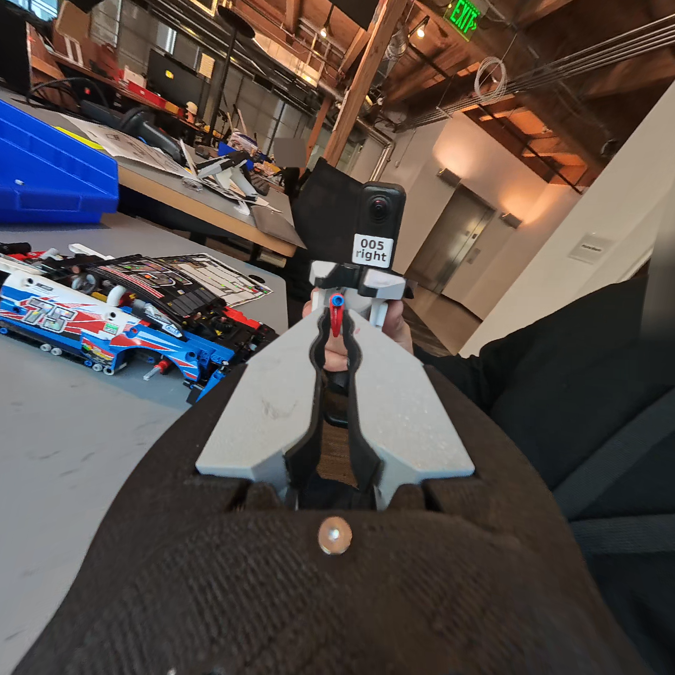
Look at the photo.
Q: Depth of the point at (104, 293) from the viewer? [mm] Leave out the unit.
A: 259
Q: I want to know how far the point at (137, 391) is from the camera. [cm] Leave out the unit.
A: 24
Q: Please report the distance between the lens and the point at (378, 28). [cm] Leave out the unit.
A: 293
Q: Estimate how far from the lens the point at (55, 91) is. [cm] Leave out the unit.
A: 77
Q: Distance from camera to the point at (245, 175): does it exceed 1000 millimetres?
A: No.
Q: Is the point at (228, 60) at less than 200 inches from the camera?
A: Yes.
